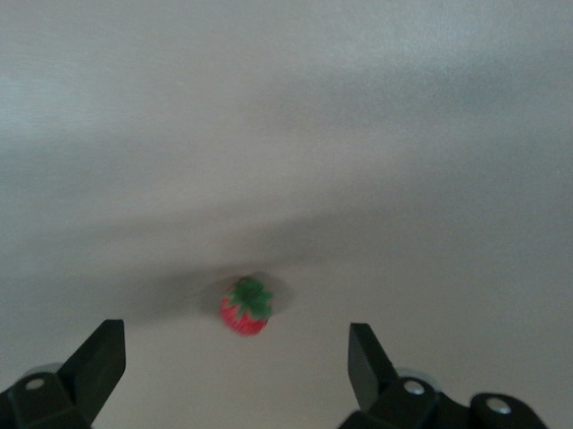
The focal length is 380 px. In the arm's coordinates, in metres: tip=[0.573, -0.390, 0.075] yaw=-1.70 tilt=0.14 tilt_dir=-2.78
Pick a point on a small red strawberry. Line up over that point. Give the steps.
Small red strawberry: at (245, 304)
Where the gripper would land: (236, 272)
Offset right in the image ≈ 0.004 m
Offset up in the image ≈ -0.011 m
Image right, in the arm's axes = (cos(yaw), sin(yaw)) = (cos(-1.70), sin(-1.70)) = (-0.129, -0.992)
Image up, in the arm's axes = (-sin(yaw), cos(yaw)) = (0.992, -0.129)
Move = offset right * image right + offset up * image up = 0.004 * (-0.129, -0.992) + (-0.011) * (0.992, -0.129) = (-0.011, -0.003) m
Target = tip + move = (0.573, -0.390) + (-0.011, -0.003) = (0.562, -0.393) m
Length of the move = sqrt((-0.011)^2 + (-0.003)^2) = 0.011 m
Lined up before moving (within 0.02 m)? 0.011 < 0.02, so yes
